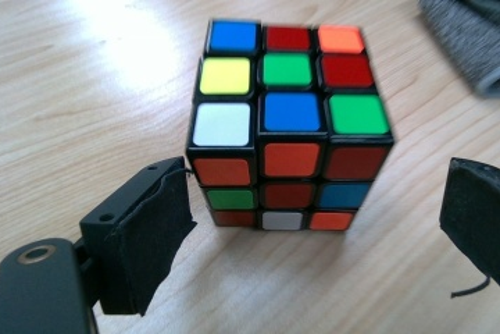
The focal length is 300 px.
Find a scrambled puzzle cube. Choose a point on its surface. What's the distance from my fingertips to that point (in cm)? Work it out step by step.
Where the fingertips would meet: pixel (311, 172), depth: about 11.2 cm
Scrambled puzzle cube: pixel (289, 142), depth: about 8.2 cm
Forward = object depth - fingertip depth = 8.2 - 11.2 = -3.0 cm
Right of the fingertips: about -0.8 cm
Down from the fingertips: about -0.9 cm
Straight-line distance = sqrt(forward^2 + right^2 + down^2) = sqrt((-3.0)^2 + (-0.8)^2 + (-0.9)^2) = 3.2 cm
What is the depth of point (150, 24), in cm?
20.0
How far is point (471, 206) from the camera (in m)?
0.083
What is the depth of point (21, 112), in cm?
15.4
